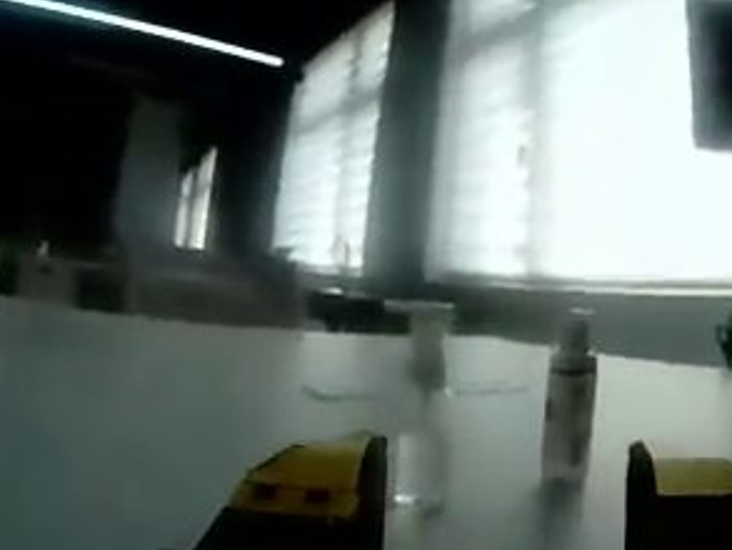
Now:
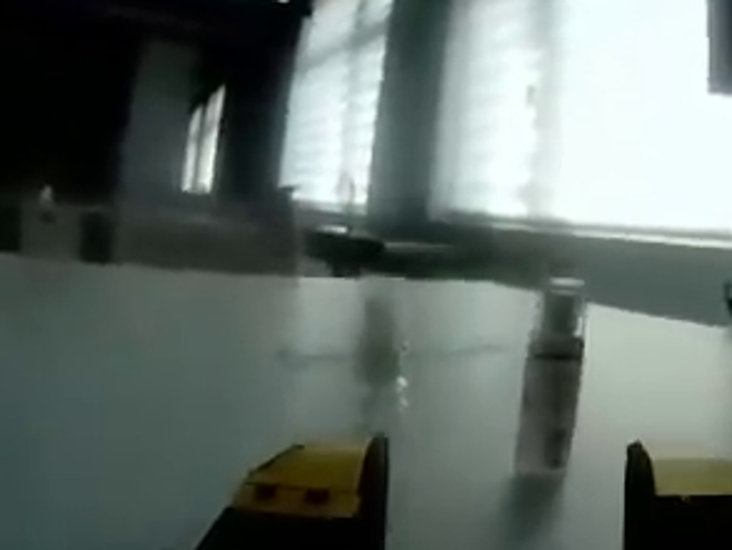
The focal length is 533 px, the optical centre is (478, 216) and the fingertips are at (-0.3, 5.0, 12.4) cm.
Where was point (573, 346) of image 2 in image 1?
[589, 363]
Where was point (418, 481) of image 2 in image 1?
[427, 505]
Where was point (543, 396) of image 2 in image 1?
[565, 406]
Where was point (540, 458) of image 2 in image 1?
[564, 462]
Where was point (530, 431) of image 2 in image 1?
[553, 441]
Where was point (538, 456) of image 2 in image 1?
[561, 460]
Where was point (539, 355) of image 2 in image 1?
[560, 370]
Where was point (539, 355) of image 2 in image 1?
[560, 370]
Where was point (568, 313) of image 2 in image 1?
[584, 334]
